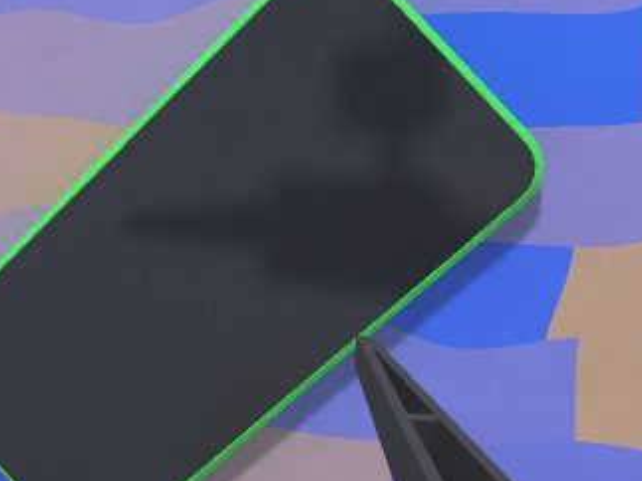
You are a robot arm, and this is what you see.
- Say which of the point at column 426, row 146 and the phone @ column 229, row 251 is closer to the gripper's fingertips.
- The phone @ column 229, row 251
